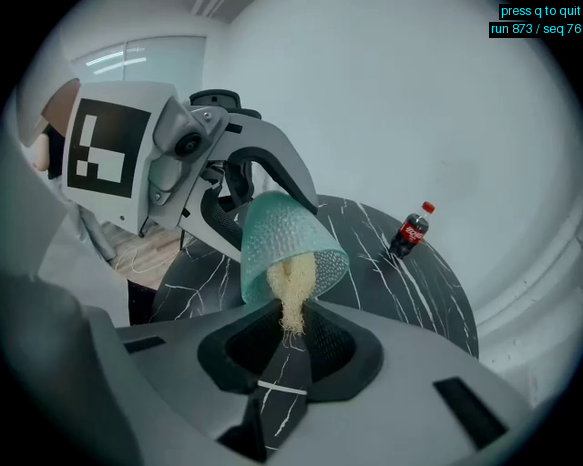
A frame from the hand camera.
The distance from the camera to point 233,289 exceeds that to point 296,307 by 5 inches.
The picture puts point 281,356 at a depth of 6 inches.
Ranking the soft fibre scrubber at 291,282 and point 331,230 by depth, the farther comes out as point 331,230.
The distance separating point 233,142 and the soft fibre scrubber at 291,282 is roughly 5 inches.
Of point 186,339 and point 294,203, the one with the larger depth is point 294,203.
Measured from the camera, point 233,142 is 3 inches away.
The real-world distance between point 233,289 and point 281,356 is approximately 5 inches.
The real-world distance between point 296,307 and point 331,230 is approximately 12 inches.
